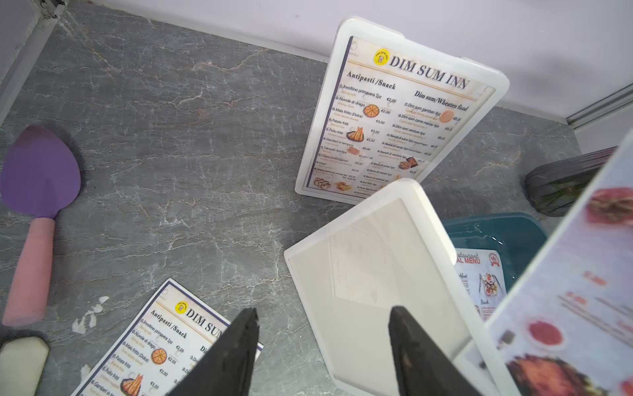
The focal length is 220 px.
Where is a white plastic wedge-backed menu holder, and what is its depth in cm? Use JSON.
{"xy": [405, 98], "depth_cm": 22.0}
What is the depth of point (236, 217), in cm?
31.3
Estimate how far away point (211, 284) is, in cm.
28.2
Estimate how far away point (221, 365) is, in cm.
6.5
